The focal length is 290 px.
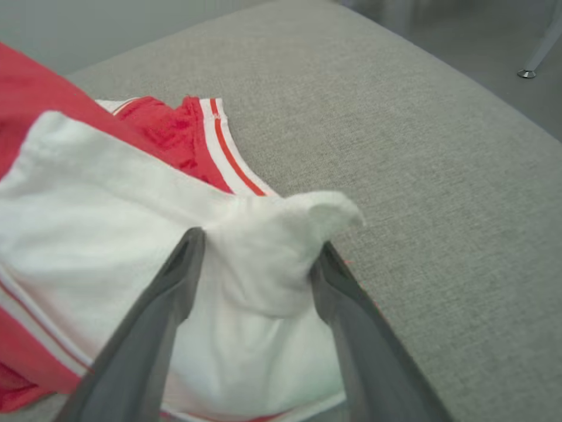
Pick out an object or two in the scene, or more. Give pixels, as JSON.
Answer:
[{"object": "garment", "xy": [46, 235]}]

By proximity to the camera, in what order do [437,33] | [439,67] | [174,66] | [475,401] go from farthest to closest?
[437,33]
[174,66]
[439,67]
[475,401]

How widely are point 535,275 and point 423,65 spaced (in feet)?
0.65

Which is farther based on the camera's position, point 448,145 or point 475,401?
point 448,145

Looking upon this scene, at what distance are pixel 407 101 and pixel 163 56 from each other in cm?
27.4

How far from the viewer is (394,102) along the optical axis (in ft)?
0.78

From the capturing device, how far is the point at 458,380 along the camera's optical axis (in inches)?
4.66

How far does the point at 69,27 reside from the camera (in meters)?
0.43

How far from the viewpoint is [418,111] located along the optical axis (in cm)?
23.3

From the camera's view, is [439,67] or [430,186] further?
[439,67]

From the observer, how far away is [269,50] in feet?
0.99

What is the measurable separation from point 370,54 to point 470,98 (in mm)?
103

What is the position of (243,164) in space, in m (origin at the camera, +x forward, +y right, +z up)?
(0.187, -0.025, 0.030)

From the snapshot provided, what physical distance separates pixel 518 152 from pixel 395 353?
0.18 metres

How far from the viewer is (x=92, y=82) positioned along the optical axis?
1.013 feet

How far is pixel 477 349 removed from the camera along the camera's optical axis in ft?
0.41

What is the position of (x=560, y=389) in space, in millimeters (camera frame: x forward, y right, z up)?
(115, 105, -67)

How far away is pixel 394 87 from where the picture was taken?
248 millimetres
